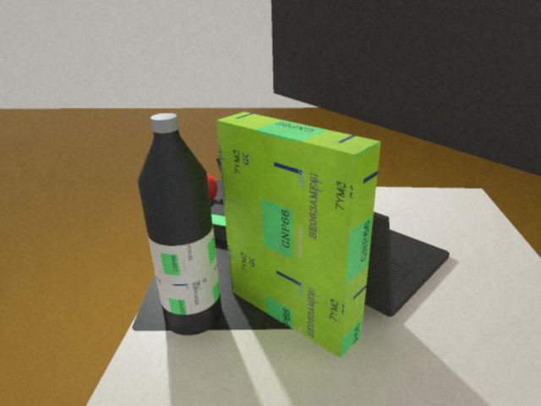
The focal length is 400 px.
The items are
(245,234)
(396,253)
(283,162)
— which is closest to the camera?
(283,162)

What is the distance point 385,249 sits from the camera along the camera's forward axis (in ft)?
1.690

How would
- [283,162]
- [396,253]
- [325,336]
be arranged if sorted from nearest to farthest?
[283,162] < [325,336] < [396,253]

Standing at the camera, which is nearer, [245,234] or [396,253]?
[245,234]

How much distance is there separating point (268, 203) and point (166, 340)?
25.2 centimetres

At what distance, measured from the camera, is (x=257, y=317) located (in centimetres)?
61.7

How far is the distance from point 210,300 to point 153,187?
194mm

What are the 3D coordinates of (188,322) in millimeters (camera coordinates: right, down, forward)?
(-118, 171, 577)

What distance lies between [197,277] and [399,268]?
0.353m

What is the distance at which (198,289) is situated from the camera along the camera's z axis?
1.827ft

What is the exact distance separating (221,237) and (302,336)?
0.298m

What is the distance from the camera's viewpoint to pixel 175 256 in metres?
0.525

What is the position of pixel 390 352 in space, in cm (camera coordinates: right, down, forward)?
(16.4, 20.3, 55.1)

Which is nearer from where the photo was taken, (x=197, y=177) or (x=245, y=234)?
(x=197, y=177)

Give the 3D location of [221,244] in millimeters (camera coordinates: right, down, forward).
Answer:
(-98, 81, 803)

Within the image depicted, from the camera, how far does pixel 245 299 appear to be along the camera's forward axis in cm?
65.2

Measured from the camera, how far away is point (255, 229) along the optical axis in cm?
56.7

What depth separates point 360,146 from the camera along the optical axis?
1.412 ft

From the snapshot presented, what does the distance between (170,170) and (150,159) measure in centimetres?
2.9

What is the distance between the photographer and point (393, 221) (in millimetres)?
863

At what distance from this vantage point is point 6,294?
80.03 inches

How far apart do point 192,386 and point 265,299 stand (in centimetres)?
16.1
